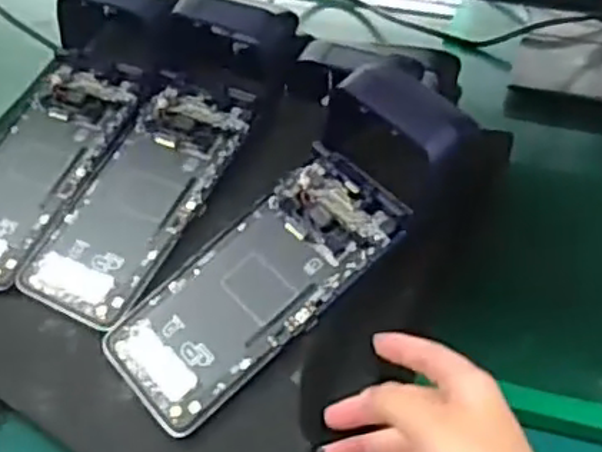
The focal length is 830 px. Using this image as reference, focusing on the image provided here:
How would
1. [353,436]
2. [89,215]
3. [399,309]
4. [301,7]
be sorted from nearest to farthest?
[353,436] < [399,309] < [89,215] < [301,7]

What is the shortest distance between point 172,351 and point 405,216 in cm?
14.3

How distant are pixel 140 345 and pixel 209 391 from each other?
51mm

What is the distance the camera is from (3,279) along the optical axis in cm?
50.5

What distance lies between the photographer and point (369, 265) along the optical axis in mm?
442

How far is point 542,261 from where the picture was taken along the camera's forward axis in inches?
22.98

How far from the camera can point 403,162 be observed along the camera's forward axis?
0.44 m

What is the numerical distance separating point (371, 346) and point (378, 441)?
0.05 m

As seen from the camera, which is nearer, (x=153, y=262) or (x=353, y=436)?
(x=353, y=436)

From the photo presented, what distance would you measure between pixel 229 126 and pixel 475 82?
0.29m

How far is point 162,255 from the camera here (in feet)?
1.59

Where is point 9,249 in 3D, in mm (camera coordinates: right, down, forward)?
(-176, 14, 515)

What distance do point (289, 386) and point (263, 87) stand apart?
0.19m

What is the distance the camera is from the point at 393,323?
45.7 cm

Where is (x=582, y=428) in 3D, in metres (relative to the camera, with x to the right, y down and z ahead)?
(0.159, 0.114, 0.463)

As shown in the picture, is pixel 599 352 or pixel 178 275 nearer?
pixel 178 275

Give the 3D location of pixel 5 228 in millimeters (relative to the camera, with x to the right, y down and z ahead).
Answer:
(-182, 1, 525)

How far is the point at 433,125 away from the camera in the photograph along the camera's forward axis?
16.89 inches

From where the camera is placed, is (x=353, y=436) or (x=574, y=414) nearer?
(x=353, y=436)

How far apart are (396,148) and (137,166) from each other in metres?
0.17

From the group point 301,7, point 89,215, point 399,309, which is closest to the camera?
point 399,309

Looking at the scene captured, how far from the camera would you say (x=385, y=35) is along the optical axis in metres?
0.85

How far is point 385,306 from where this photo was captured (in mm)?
454
